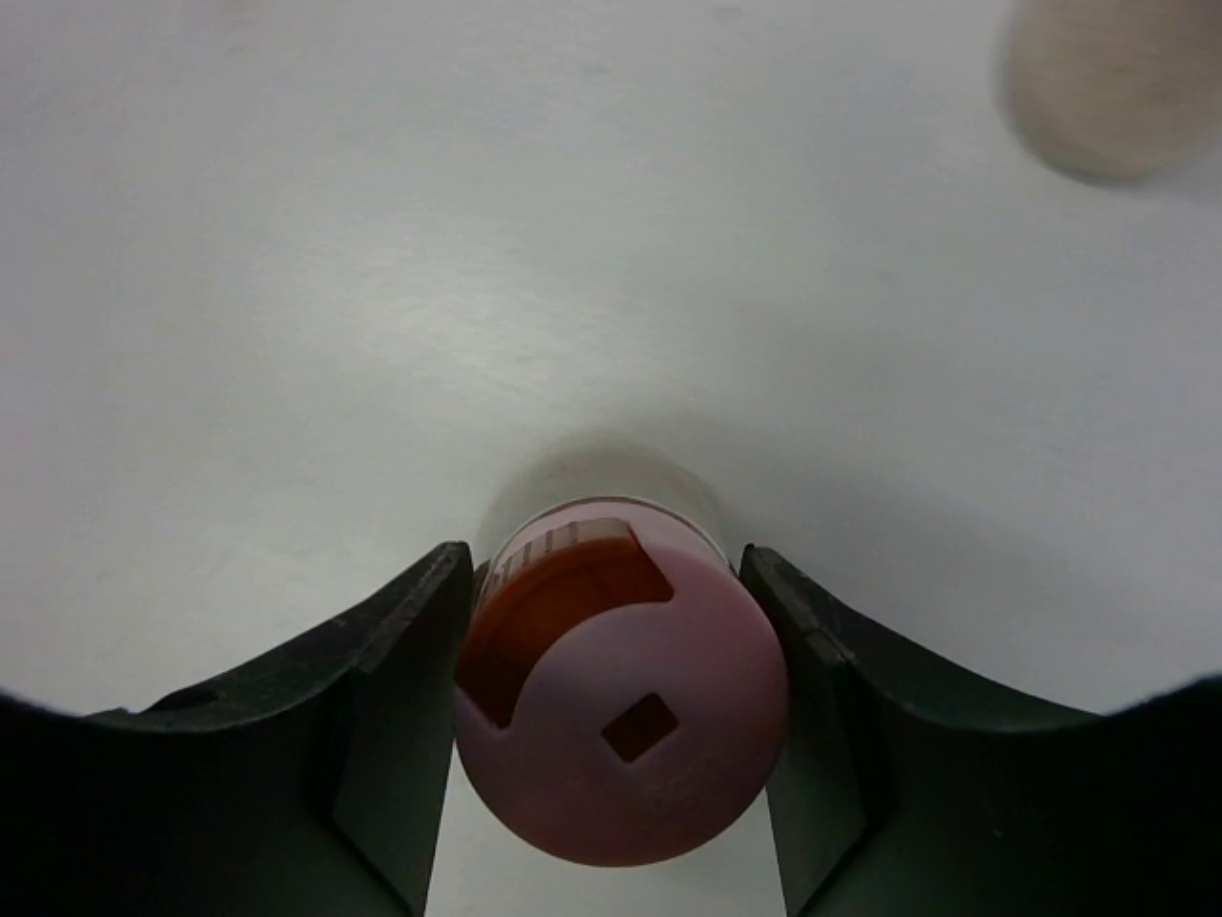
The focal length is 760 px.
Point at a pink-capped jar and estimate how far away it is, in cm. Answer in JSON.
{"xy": [629, 717], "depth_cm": 10.5}
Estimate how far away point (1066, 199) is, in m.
0.205
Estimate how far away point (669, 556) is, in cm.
10.5
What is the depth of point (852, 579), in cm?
20.9
